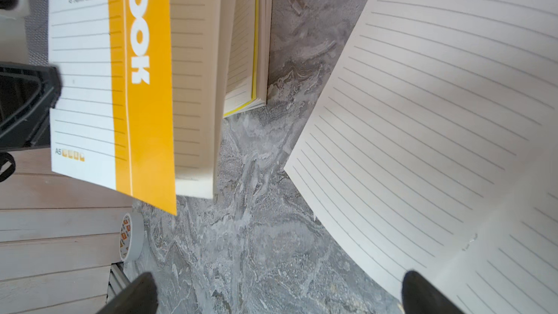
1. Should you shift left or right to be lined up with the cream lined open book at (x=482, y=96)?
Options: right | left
right
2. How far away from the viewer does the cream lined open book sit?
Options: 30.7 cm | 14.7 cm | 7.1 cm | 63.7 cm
14.7 cm
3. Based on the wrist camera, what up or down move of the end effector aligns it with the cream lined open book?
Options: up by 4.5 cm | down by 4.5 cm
up by 4.5 cm
